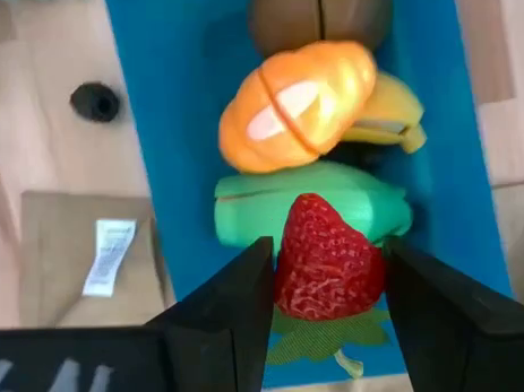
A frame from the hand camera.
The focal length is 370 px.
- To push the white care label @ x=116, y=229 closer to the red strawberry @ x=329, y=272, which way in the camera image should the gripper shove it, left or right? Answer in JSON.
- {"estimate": "right"}
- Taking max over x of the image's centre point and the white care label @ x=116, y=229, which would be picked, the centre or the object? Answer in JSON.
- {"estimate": "the centre"}
